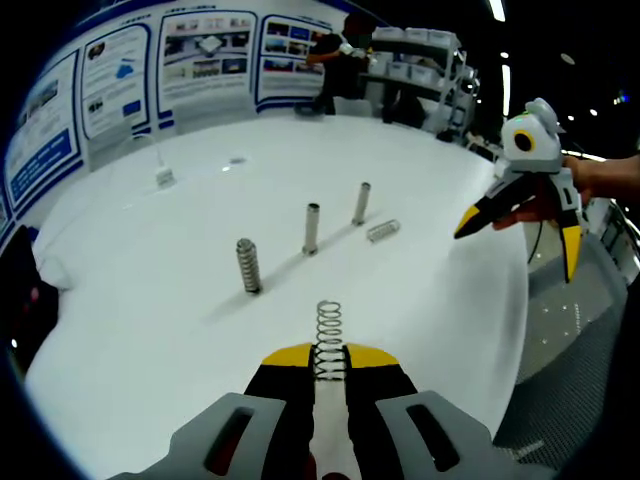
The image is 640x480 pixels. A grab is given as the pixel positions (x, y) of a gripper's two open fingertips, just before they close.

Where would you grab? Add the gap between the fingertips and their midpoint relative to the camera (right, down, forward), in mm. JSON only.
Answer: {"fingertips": [[236, 291], [262, 252]], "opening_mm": 47, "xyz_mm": [-61, 21, 167]}

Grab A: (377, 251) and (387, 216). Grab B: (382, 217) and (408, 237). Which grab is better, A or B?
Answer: B

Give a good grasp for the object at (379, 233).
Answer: [[358, 239], [402, 225]]

